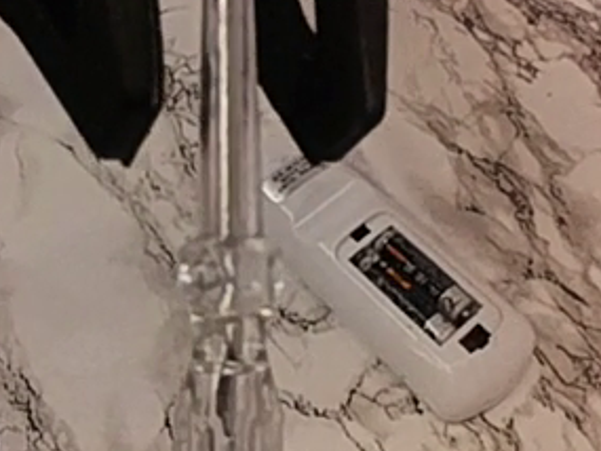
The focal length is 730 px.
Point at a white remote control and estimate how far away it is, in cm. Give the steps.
Position in the image: (386, 279)
Endpoints: (350, 329), (429, 239)
Size in the image = sqrt((429 - 350)^2 + (329 - 239)^2) = 120 px
Real size ≈ 4.2 cm
Depth = focal length * real size / size in the image = 730 * 4.2 / 120 = 25.6 cm
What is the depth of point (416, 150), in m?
0.30
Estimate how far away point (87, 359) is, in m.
0.26
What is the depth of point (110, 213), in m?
0.30
